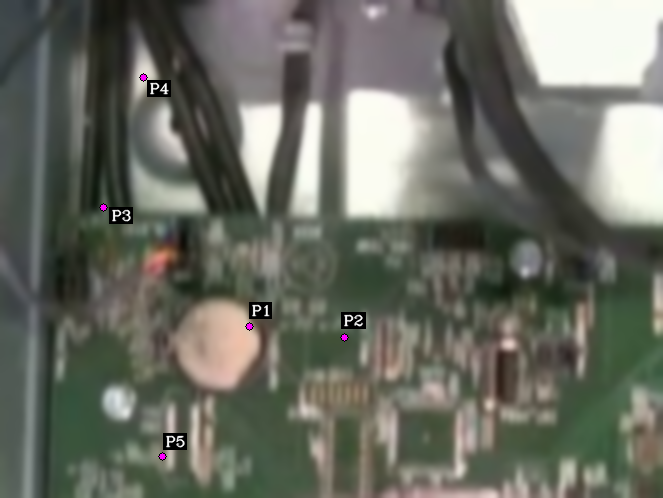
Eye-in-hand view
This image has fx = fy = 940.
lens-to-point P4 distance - 0.24 m
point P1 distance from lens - 0.21 m
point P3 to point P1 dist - 0.05 m
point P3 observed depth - 0.24 m
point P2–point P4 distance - 0.09 m
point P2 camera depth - 0.22 m
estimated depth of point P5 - 0.22 m
